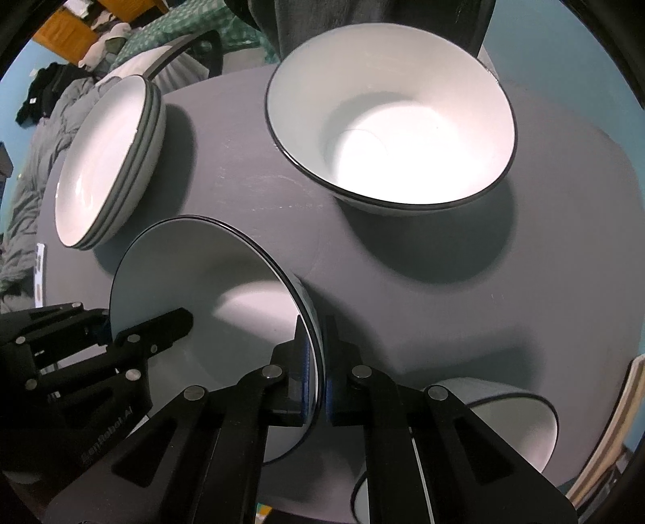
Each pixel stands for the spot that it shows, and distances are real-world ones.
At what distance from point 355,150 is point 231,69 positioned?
1337 mm

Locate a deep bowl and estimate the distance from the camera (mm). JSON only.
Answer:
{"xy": [395, 133], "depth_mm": 129}

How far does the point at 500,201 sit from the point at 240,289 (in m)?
0.171

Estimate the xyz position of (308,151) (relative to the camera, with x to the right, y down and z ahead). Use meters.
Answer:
(-0.002, -0.060, 0.125)

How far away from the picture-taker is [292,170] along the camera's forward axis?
0.153m

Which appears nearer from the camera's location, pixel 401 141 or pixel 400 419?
pixel 400 419

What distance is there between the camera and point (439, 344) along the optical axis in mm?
127

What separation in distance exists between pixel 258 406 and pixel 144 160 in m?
0.190

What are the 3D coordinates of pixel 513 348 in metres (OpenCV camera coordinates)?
(0.129, 0.055, 0.113)

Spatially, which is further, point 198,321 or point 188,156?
point 188,156

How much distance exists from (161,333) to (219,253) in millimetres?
58

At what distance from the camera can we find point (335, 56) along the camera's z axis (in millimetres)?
101

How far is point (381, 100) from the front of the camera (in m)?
0.127

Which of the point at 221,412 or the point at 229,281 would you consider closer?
the point at 221,412

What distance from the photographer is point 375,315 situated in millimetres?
136

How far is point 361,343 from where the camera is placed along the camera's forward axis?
137 millimetres

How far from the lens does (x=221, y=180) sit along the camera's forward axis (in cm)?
16.3

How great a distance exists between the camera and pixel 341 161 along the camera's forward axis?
13.7 centimetres
